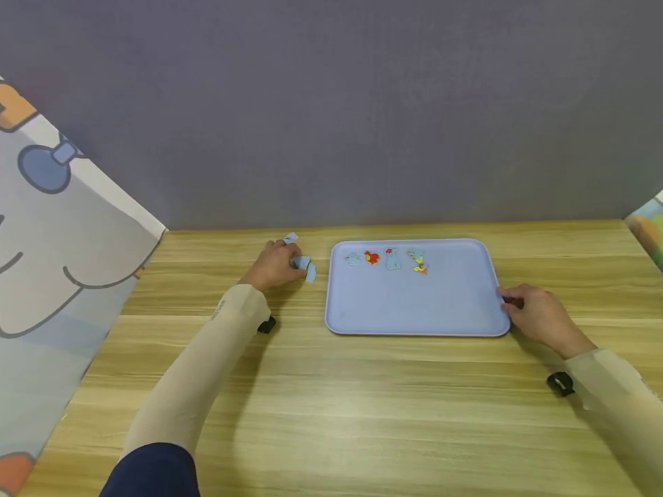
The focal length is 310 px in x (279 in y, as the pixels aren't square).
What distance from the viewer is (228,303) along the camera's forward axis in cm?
46.5

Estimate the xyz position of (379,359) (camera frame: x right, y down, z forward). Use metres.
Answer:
(0.077, 0.196, 0.497)

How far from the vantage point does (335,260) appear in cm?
63.2

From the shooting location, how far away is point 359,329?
0.53 meters

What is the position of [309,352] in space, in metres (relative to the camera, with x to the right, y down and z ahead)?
(-0.037, 0.194, 0.522)

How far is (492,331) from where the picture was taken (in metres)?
0.49

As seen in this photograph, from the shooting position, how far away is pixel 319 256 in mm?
641

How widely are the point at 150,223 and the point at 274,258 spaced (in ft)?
1.10

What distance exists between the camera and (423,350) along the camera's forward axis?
49.5 cm

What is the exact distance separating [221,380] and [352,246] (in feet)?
1.17

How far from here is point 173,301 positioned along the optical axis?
0.63m

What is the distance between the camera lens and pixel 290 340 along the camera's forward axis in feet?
1.77

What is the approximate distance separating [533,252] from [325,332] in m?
0.43

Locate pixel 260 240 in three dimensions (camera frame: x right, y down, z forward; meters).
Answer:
(-0.156, -0.020, 0.689)

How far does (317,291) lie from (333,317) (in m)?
0.07

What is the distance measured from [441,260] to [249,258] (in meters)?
0.39

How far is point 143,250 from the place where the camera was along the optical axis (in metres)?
0.68
